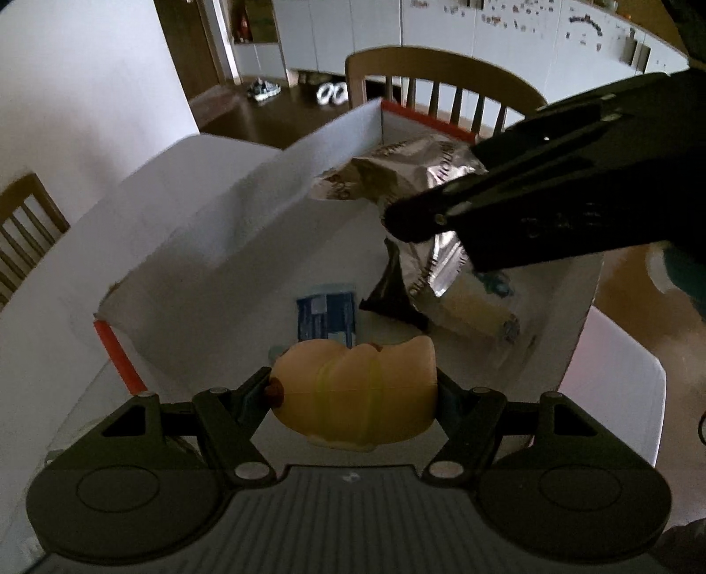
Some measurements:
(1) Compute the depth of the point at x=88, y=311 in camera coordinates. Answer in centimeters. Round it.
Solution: around 29 centimeters
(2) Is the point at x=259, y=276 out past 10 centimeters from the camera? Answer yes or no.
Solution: yes
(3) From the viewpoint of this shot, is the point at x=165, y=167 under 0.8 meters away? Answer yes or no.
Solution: yes
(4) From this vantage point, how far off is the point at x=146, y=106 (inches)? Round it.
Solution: around 32 inches
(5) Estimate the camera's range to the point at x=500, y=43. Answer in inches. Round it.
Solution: around 44 inches
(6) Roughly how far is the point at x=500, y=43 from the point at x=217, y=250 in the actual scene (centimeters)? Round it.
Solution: around 168 centimeters
